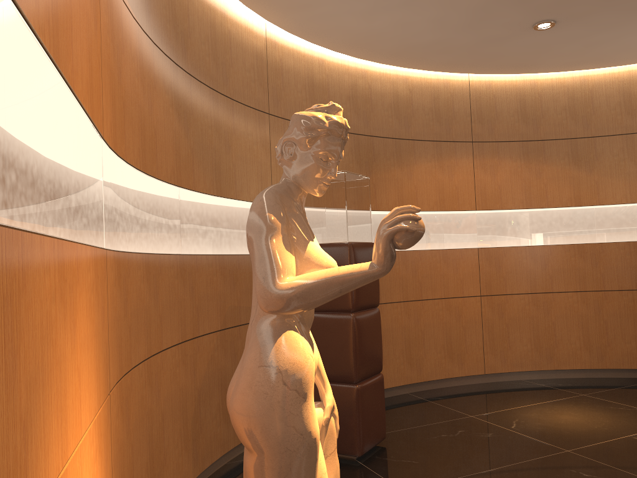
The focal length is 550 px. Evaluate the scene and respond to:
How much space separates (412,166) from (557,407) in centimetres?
265

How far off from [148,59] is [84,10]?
1253mm

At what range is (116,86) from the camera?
2.32 m

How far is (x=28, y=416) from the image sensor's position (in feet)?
3.20

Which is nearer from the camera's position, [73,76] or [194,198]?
[73,76]

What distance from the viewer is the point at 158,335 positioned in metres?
2.87

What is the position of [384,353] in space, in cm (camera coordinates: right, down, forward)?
(64, 112, 541)

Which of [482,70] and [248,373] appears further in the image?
[482,70]

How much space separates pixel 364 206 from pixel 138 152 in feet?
6.13

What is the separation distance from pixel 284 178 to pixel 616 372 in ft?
18.5

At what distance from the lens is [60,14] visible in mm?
1338

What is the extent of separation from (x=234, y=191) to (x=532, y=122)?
3.70m

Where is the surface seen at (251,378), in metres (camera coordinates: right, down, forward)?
(-0.17, 0.35, 1.38)

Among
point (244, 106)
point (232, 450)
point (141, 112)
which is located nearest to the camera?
point (141, 112)

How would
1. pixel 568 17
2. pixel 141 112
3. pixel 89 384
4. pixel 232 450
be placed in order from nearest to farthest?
pixel 89 384, pixel 141 112, pixel 232 450, pixel 568 17

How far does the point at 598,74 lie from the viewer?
5992 mm

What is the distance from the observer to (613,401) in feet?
16.4

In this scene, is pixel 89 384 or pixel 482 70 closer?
pixel 89 384

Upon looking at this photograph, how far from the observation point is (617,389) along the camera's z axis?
5.39 metres

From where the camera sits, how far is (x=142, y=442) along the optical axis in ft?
8.38

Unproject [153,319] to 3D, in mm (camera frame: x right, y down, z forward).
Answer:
(-839, 411, 2814)

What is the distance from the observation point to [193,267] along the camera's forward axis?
3434 mm

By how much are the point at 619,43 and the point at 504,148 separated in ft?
4.70
